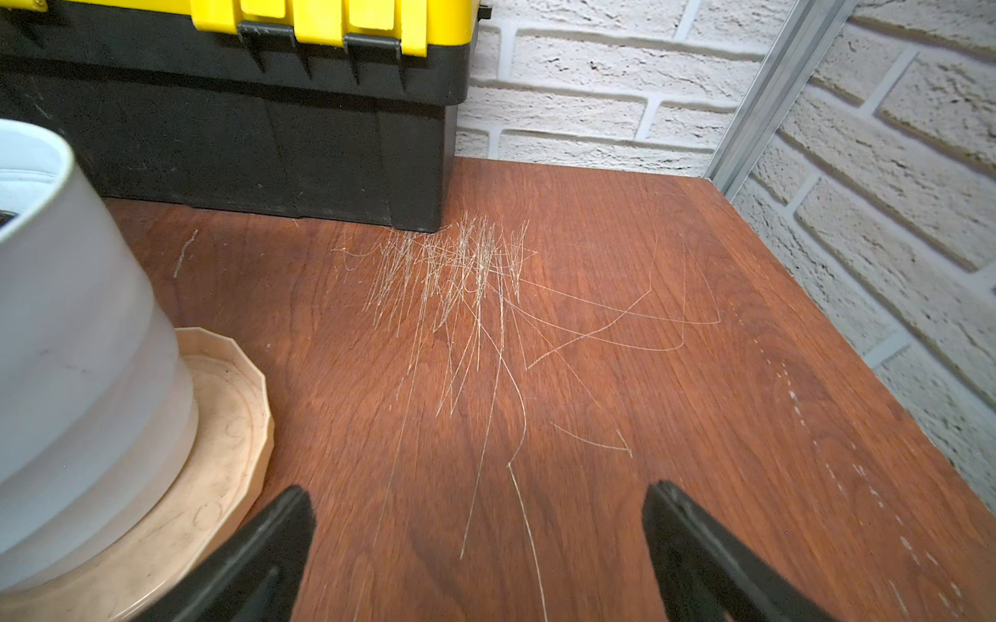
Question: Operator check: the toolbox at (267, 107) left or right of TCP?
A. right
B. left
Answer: B

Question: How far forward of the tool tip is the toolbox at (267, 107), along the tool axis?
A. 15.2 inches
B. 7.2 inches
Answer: B

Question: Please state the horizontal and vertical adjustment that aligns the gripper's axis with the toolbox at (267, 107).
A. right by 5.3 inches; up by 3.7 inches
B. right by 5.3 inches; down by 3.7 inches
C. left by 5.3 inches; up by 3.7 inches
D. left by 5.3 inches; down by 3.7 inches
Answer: C

